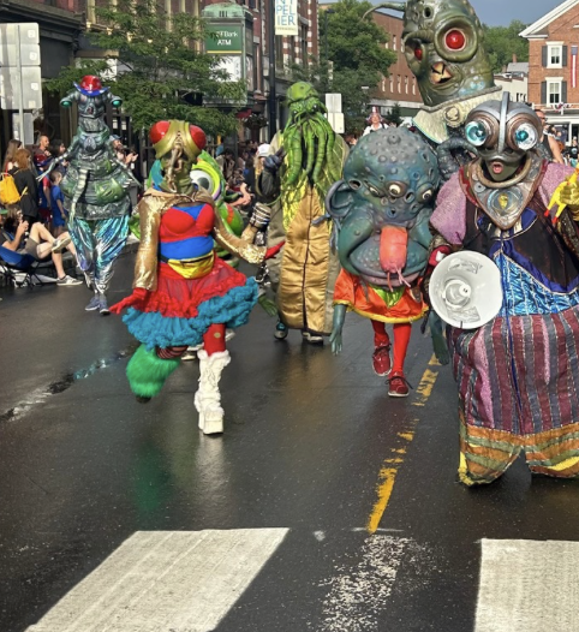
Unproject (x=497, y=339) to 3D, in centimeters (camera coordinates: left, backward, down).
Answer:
(-104, -594, 12)

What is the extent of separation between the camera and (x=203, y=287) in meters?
7.84

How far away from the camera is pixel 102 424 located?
8.11 meters

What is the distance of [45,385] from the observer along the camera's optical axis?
376 inches

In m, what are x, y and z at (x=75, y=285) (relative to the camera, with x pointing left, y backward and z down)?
(2.88, -16.49, -0.42)

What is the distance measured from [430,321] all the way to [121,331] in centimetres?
514

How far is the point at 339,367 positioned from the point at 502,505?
13.4 feet

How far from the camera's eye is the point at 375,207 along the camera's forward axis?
854 centimetres

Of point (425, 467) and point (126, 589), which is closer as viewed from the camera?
point (126, 589)

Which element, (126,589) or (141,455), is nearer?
(126,589)

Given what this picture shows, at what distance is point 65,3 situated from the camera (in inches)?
1207

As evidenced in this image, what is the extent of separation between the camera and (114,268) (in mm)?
18530

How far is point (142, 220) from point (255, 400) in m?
1.70

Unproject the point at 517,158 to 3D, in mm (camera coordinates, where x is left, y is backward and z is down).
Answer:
(-1141, -5949, -792)

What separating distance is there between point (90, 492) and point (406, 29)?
19.3ft

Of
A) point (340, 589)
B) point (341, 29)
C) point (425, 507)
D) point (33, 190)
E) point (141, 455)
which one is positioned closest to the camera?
point (340, 589)

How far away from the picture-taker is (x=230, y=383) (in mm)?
9421

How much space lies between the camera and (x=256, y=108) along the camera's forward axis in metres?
46.4

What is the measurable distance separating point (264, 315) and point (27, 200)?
5.04 metres

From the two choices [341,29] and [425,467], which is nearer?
[425,467]

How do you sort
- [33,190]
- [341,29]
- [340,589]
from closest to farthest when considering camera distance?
[340,589] < [33,190] < [341,29]

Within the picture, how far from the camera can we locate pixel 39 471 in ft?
23.0

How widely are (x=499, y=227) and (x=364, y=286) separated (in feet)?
8.95
